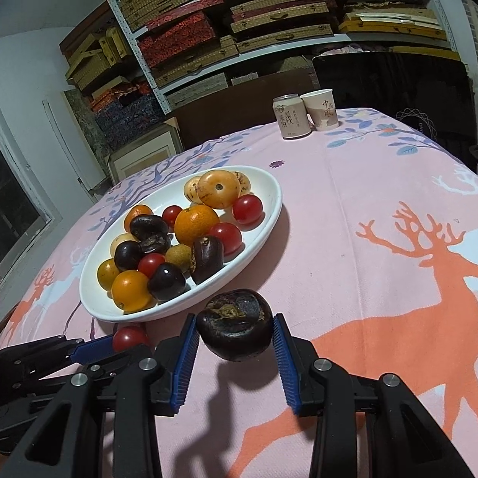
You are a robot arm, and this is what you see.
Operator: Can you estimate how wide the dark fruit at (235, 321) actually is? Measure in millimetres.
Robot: That'd be about 37 millimetres.
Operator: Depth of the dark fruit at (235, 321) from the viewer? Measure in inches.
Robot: About 4.4 inches.
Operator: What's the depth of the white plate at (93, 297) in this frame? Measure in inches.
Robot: I'd estimate 8.7 inches.
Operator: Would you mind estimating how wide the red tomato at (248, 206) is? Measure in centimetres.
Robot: Around 3.0 centimetres across.
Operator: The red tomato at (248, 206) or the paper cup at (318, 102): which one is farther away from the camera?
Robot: I think the paper cup.
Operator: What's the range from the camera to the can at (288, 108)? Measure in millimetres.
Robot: About 383 millimetres from the camera.
